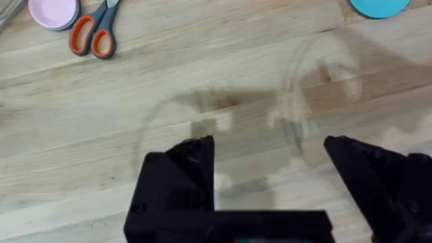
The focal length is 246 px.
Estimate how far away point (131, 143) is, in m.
0.436
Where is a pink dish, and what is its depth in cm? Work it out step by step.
Position in the image: (53, 10)
Edge pixels: (31, 15), (80, 15)
Apparent span = 80 - 31 = 49 px
Actual span ≈ 8.0 cm
Distance from the camera = focal length · actual span / apparent span = 246 · 8.0 / 49 = 40.2 cm
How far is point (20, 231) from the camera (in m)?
0.440
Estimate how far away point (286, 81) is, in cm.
43.2
